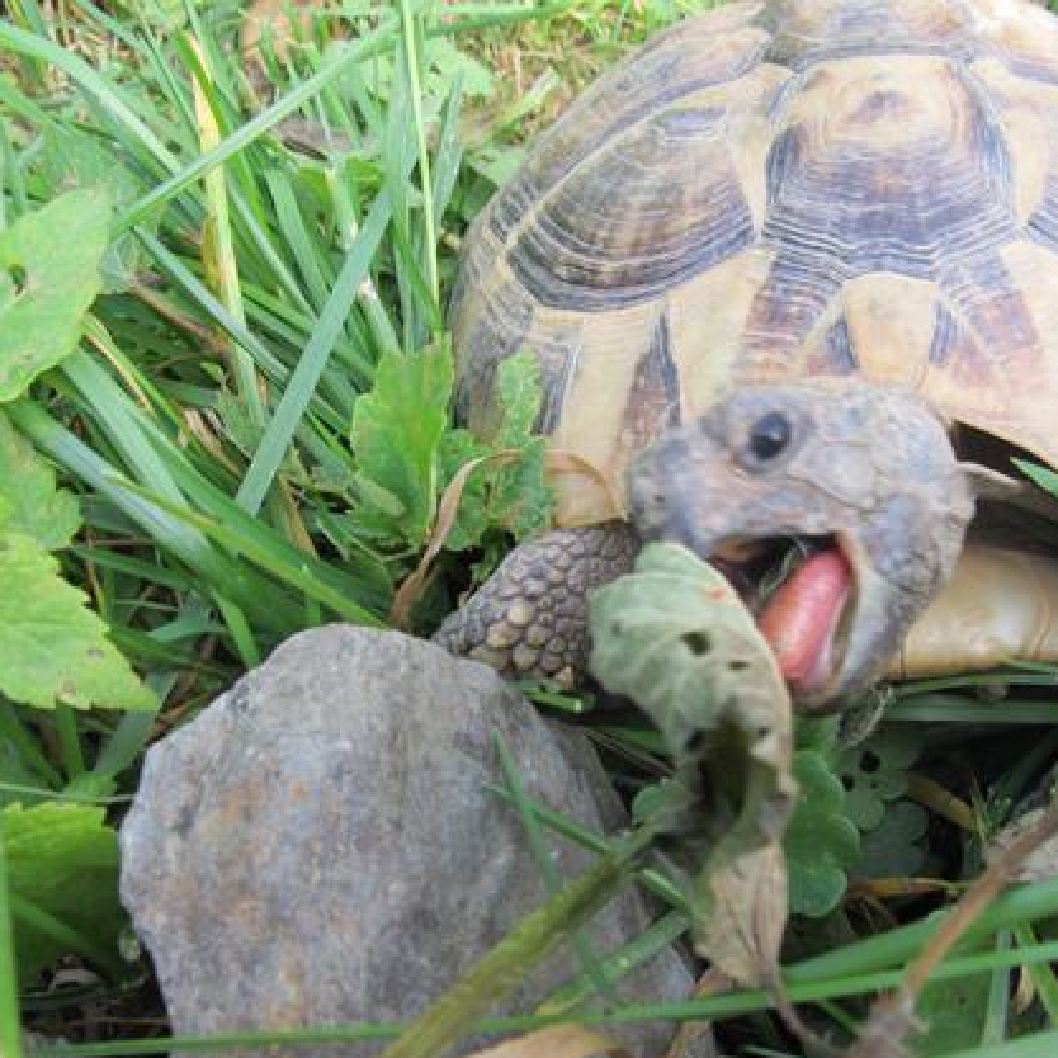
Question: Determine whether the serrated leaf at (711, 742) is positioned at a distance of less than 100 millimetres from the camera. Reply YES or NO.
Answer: NO

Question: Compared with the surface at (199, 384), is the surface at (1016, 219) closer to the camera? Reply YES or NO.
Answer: YES

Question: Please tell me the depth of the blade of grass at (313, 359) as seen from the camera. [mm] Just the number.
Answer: 343

